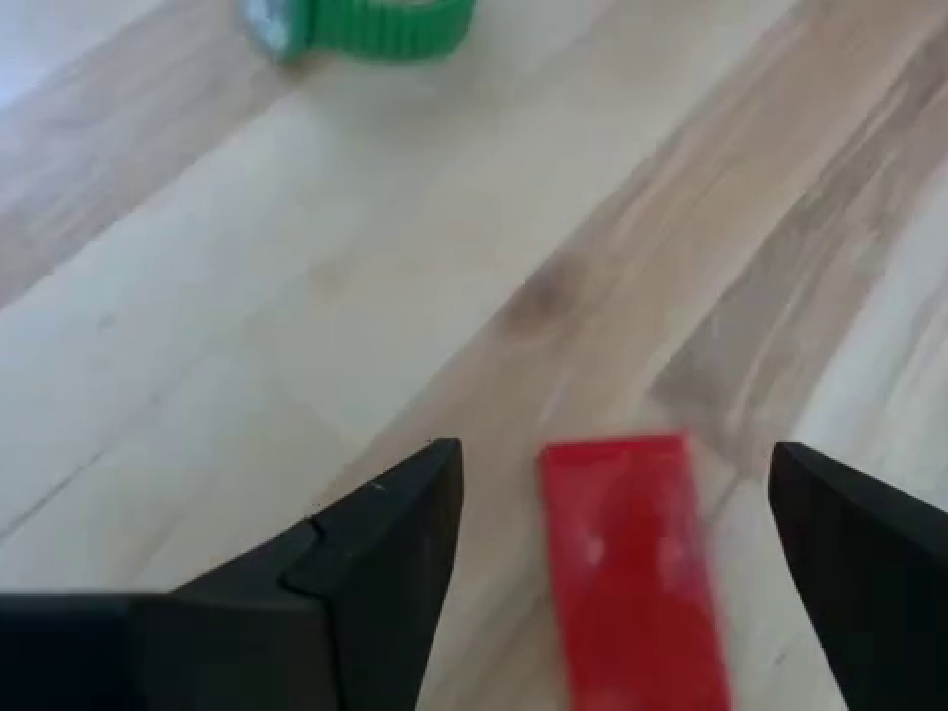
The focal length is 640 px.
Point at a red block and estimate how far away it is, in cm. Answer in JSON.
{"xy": [631, 563], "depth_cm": 15.2}
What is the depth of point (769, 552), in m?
0.161
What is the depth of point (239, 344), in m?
0.158
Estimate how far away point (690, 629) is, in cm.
15.2
